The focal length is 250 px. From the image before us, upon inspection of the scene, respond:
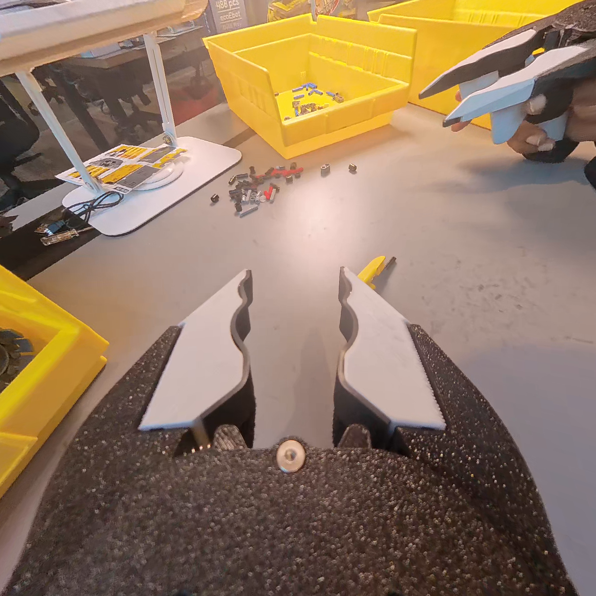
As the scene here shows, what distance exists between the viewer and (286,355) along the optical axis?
190 mm

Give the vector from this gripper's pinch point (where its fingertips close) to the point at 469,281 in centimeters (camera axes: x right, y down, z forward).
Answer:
(14.6, 0.0, 6.0)

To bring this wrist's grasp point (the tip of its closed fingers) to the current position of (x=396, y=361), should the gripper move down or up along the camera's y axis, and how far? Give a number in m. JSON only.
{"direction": "down", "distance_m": 0.034}

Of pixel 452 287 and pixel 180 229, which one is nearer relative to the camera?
pixel 452 287

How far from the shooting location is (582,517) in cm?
12.4

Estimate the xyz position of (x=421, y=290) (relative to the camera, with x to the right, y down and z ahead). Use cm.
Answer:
(10.5, -0.6, 21.3)

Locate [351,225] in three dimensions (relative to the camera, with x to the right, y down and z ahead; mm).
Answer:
(58, -77, 269)

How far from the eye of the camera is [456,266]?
223 millimetres

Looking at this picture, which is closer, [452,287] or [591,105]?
[452,287]

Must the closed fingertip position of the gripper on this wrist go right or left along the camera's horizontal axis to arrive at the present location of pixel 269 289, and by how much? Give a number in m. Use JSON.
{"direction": "left", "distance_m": 0.026}

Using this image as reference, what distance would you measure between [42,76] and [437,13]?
2.049 metres

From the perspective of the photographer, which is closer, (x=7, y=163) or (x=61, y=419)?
(x=61, y=419)

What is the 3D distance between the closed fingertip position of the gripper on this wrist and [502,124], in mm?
266

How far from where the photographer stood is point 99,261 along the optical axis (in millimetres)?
273

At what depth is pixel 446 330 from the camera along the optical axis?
189 millimetres

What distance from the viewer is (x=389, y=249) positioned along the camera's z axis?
24.3 centimetres

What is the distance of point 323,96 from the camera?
492mm

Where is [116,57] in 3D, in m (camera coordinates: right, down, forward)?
(-0.881, -1.171, 1.217)

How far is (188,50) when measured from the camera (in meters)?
1.519

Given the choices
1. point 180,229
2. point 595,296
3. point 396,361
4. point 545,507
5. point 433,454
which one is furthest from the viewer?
point 180,229

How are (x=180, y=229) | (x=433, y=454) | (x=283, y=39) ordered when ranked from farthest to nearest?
(x=283, y=39), (x=180, y=229), (x=433, y=454)

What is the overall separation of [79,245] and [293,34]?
1.766 feet

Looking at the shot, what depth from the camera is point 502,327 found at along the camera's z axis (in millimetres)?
186

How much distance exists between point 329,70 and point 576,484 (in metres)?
0.632

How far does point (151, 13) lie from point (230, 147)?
0.166 metres

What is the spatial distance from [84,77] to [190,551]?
231.7 cm

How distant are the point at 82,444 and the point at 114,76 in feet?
7.225
